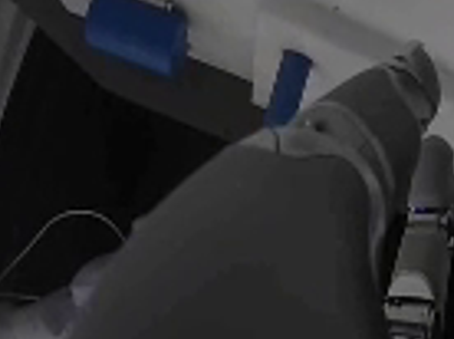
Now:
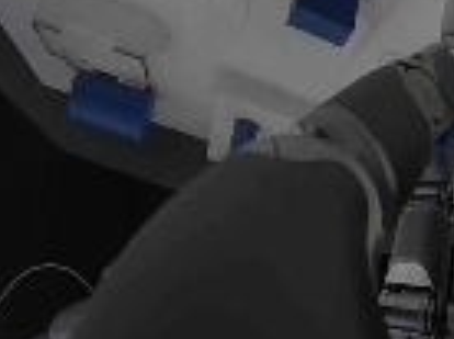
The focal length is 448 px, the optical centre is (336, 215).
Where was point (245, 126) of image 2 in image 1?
[294, 61]
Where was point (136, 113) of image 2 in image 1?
[163, 41]
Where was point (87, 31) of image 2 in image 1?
out of view
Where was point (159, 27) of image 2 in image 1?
out of view
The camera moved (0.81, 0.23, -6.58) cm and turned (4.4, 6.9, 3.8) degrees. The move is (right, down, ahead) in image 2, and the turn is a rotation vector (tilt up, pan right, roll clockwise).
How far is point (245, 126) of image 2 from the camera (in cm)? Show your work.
In image 1: (294, 61)
Lens distortion: too large to triangulate
Estimated depth: about 28.8 cm
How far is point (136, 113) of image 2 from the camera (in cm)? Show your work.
In image 1: (163, 41)
Lens distortion: too large to triangulate
Estimated depth: about 30.8 cm
